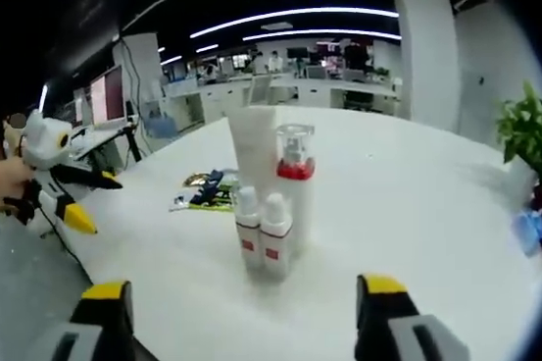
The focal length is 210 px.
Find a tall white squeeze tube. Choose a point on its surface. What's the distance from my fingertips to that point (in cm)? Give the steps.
Where the fingertips would meet: pixel (261, 273), depth ≈ 12.8 cm
Tall white squeeze tube: pixel (253, 124), depth ≈ 21.2 cm
Forward = object depth - fingertip depth = 21.2 - 12.8 = 8.4 cm
Right of the fingertips ≈ -0.1 cm
Down from the fingertips ≈ -12.5 cm
Distance = sqrt(forward^2 + right^2 + down^2) = sqrt(8.4^2 + (-0.1)^2 + (-12.5)^2) = 15.1 cm
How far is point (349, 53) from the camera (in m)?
3.086
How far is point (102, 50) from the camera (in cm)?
43.7
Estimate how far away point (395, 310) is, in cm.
5.7
